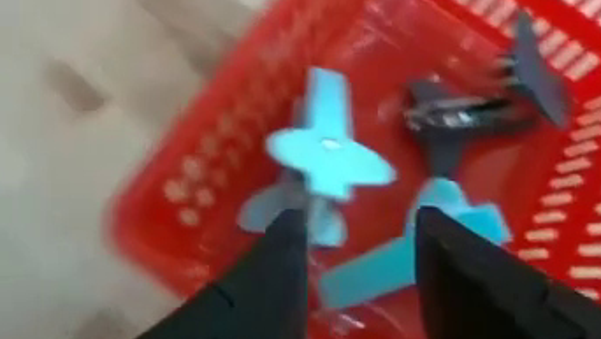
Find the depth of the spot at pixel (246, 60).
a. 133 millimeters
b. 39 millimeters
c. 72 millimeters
a.
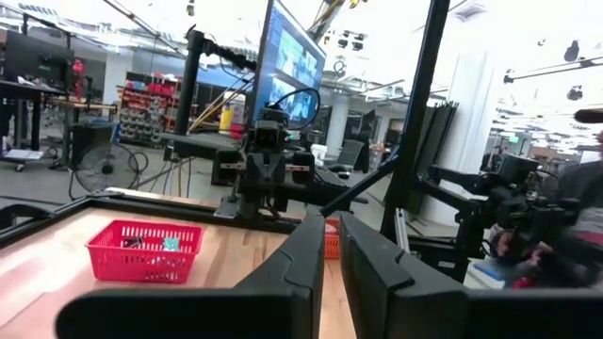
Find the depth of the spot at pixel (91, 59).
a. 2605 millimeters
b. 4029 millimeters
b.
